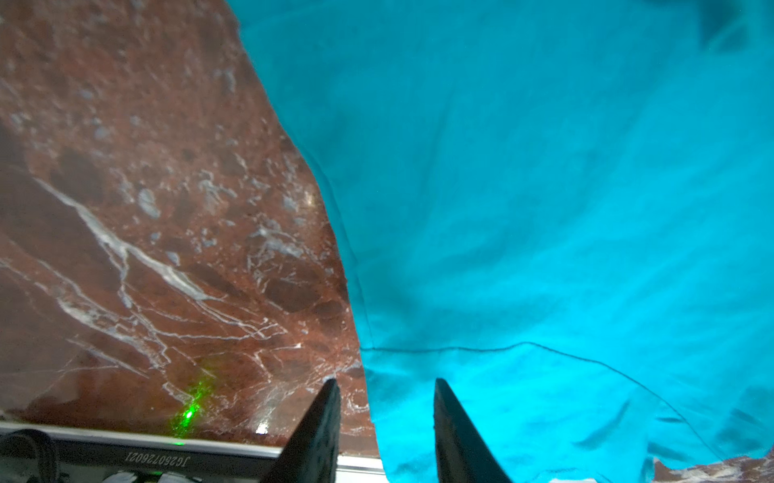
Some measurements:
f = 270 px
1. How much distance separates the camera from the cloth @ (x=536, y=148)?
(1) 71 millimetres
(2) 121 millimetres
(1)
2. The cloth right of the gripper?
(1) No
(2) Yes
(2)
